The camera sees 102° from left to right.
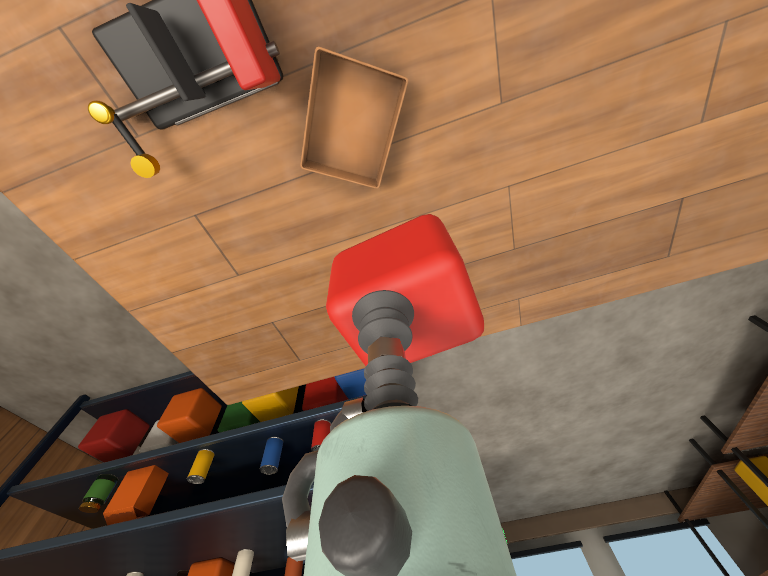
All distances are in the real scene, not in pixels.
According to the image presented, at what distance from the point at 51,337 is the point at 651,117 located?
8.865ft

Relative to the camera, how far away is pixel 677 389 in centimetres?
242.5

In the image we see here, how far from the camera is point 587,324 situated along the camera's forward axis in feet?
6.415

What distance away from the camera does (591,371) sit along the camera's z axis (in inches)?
87.77

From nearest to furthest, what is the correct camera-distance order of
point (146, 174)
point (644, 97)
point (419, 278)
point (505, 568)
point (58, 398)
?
point (505, 568) < point (419, 278) < point (146, 174) < point (644, 97) < point (58, 398)

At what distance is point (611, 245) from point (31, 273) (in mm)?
2380

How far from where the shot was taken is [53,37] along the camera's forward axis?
420 millimetres

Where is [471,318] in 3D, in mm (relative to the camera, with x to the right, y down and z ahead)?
(36, 13, 129)

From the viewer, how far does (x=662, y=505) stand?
3.498 metres

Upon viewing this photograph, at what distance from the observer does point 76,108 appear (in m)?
0.467

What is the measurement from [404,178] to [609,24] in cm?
36.1

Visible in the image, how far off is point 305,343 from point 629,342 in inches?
89.38

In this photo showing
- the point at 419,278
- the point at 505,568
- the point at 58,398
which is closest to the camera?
the point at 505,568

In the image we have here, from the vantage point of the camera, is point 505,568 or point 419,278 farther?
point 419,278

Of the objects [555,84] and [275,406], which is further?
[275,406]

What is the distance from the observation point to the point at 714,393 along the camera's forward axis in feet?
8.164

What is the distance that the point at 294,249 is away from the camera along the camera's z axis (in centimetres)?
62.4

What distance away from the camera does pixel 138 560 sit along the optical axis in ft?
4.593

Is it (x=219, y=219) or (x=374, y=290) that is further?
(x=219, y=219)

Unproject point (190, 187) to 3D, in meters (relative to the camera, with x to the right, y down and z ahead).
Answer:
(-0.340, -0.176, 0.543)

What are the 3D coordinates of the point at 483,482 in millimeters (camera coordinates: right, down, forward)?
(20, 40, 64)

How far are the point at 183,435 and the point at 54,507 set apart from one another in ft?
2.279

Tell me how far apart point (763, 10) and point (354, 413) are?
0.801 metres
